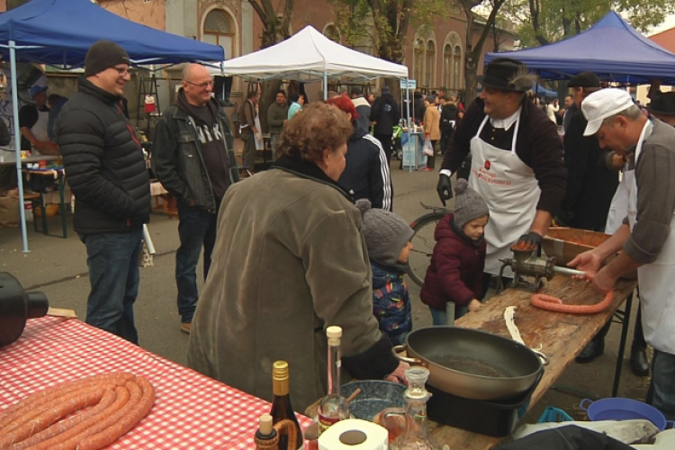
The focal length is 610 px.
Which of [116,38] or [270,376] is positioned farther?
[116,38]

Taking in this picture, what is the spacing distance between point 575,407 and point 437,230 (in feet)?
4.72

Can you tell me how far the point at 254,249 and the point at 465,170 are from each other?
6154mm

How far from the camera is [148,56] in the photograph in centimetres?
821

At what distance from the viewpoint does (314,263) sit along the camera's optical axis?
1.94 m

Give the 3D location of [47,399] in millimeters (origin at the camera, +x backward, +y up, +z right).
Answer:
(-1795, -517, -861)

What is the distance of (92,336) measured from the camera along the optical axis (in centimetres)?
243

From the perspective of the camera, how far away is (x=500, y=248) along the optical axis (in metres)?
4.36

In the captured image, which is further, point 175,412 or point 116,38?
point 116,38

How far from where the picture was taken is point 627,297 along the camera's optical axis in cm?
340

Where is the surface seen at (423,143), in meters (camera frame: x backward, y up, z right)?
(-15.92, 2.14, 2.26)

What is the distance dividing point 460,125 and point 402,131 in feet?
40.9

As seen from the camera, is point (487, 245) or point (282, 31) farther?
point (282, 31)

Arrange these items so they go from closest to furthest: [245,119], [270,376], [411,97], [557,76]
[270,376] → [557,76] → [245,119] → [411,97]

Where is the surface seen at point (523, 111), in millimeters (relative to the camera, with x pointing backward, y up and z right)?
(-3920, 738, 1204)

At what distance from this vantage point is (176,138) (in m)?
4.45

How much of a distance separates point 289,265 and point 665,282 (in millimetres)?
1876

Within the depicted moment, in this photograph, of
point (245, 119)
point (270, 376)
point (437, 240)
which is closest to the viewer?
point (270, 376)

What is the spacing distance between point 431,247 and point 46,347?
15.9 feet

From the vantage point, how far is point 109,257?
354 cm

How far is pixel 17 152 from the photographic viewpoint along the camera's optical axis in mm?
6922

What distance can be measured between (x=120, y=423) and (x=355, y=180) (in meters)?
2.97

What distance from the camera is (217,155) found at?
464cm
